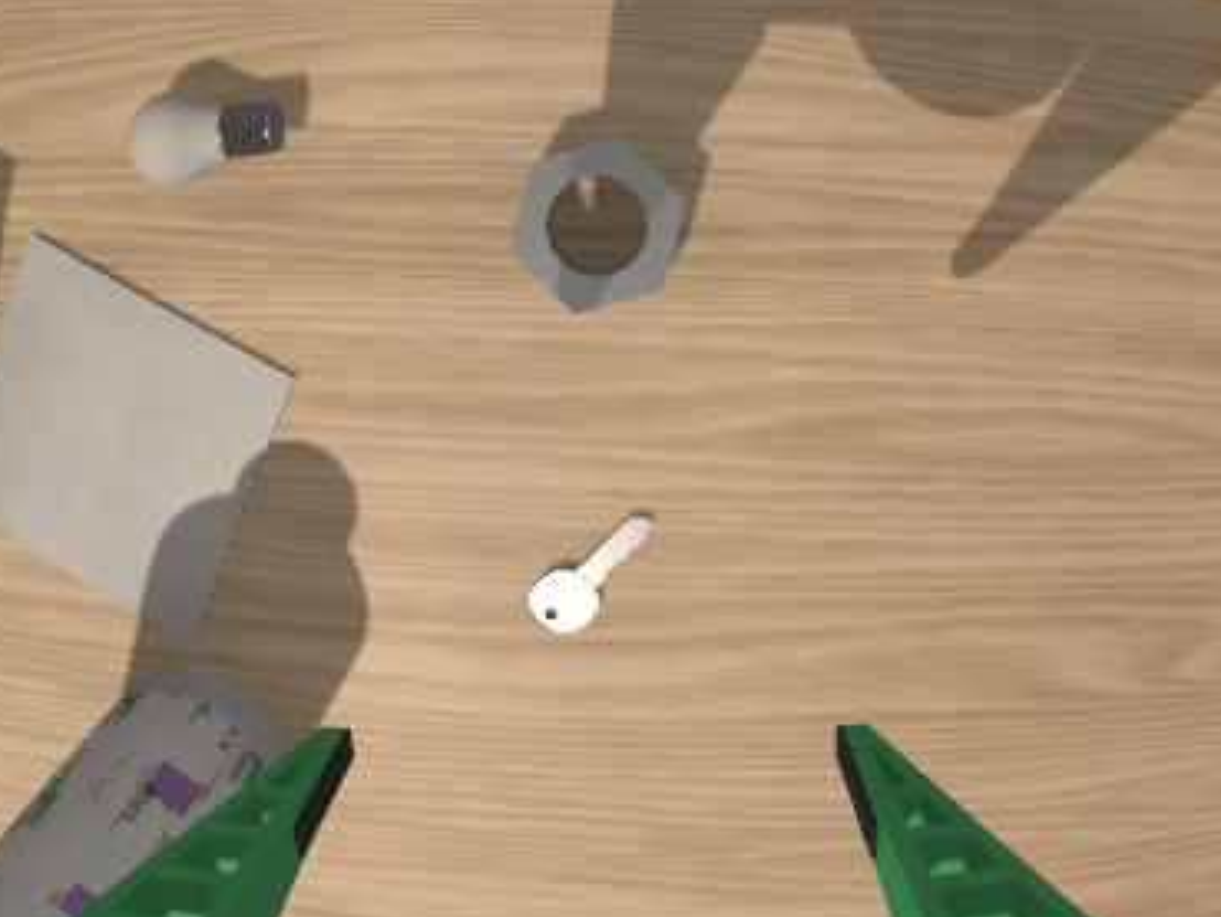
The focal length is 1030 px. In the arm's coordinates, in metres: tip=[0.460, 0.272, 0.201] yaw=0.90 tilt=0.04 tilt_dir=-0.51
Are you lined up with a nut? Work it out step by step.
Nut: at (554, 266)
Where the gripper would land: (608, 503)
Gap right in the image: about -0.011 m
Gap up in the image: about 0.068 m
Image right, in the arm's axes = (cos(yaw), sin(yaw)) = (cos(0.90), sin(0.90)) = (0.622, 0.783)
Image up, in the arm's axes = (-sin(yaw), cos(yaw)) = (-0.783, 0.622)
Move = gap right * image right + gap up * image up = -0.011 * (0.622, 0.783) + 0.068 * (-0.783, 0.622) = (-0.060, 0.034) m
New position = tip + move = (0.460, 0.272) + (-0.060, 0.034) = (0.400, 0.306) m
Length of the move = sqrt((-0.060)^2 + 0.034^2) = 0.069 m
Lined up (within 0.02 m)? 0.069 >= 0.02, so no
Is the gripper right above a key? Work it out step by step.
Key: at (584, 577)
Where the gripper would land: (608, 503)
Gap right in the image: about -0.007 m
Gap up in the image: about -0.020 m
Image right, in the arm's axes = (cos(yaw), sin(yaw)) = (cos(0.90), sin(0.90)) = (0.622, 0.783)
Image up, in the arm's axes = (-sin(yaw), cos(yaw)) = (-0.783, 0.622)
Move = gap right * image right + gap up * image up = -0.007 * (0.622, 0.783) + (-0.020) * (-0.783, 0.622) = (0.011, -0.018) m
New position = tip + move = (0.460, 0.272) + (0.011, -0.018) = (0.471, 0.254) m
Length of the move = sqrt(0.011^2 + (-0.018)^2) = 0.021 m
Lined up (within 0.02 m)? 0.021 >= 0.02, so no
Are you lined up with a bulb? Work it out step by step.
Bulb: at (200, 137)
Where the gripper would land: (608, 503)
Gap right in the image: about -0.101 m
Gap up in the image: about 0.103 m
Image right, in the arm's axes = (cos(yaw), sin(yaw)) = (cos(0.90), sin(0.90)) = (0.622, 0.783)
Image up, in the arm's axes = (-sin(yaw), cos(yaw)) = (-0.783, 0.622)
Move = gap right * image right + gap up * image up = -0.101 * (0.622, 0.783) + 0.103 * (-0.783, 0.622) = (-0.143, -0.015) m
New position = tip + move = (0.460, 0.272) + (-0.143, -0.015) = (0.317, 0.257) m
Length of the move = sqrt((-0.143)^2 + (-0.015)^2) = 0.144 m
Lined up (within 0.02 m)? 0.144 >= 0.02, so no
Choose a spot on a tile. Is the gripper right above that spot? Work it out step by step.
Tile: at (117, 438)
Where the gripper would land: (608, 503)
Gap right in the image: about -0.144 m
Gap up in the image: about 0.019 m
Image right, in the arm's axes = (cos(yaw), sin(yaw)) = (cos(0.90), sin(0.90)) = (0.622, 0.783)
Image up, in the arm's axes = (-sin(yaw), cos(yaw)) = (-0.783, 0.622)
Move = gap right * image right + gap up * image up = -0.144 * (0.622, 0.783) + 0.019 * (-0.783, 0.622) = (-0.104, -0.101) m
New position = tip + move = (0.460, 0.272) + (-0.104, -0.101) = (0.356, 0.171) m
Length of the move = sqrt((-0.104)^2 + (-0.101)^2) = 0.145 m
Lined up (within 0.02 m)? 0.145 >= 0.02, so no
